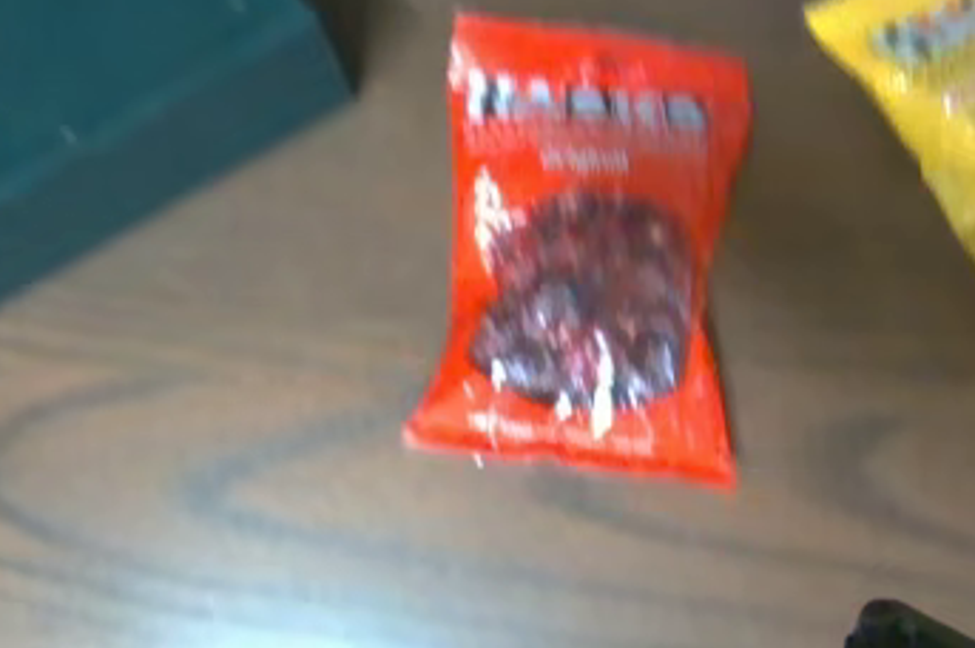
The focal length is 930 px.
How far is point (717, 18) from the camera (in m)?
0.359
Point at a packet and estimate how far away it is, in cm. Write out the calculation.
Location: (601, 115)
Endpoints: (570, 461), (620, 35)
Size in the image = sqrt((620 - 570)^2 + (461 - 35)^2) = 429 px
Actual size ≈ 16.1 cm
Depth = focal length * actual size / size in the image = 930 * 16.1 / 429 = 34.9 cm
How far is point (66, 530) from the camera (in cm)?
36.5
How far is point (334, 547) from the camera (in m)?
0.349
